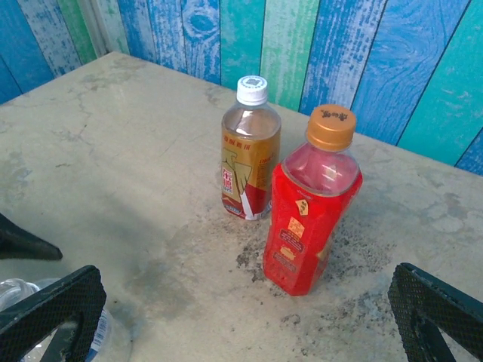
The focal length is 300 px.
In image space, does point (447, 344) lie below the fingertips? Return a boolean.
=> True
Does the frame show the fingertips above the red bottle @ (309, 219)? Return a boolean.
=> False
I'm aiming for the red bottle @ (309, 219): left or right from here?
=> right
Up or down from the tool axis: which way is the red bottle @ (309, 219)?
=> down
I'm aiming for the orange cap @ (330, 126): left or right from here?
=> right
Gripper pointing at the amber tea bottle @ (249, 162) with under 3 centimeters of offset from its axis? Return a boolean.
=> False
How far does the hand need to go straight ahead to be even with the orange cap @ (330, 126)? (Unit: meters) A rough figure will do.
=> 0.11
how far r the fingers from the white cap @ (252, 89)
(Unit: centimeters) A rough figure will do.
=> 22
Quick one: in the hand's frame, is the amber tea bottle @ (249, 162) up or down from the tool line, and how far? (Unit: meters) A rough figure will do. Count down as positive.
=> 0.06
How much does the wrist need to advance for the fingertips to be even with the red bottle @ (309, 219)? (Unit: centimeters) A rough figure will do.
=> 12
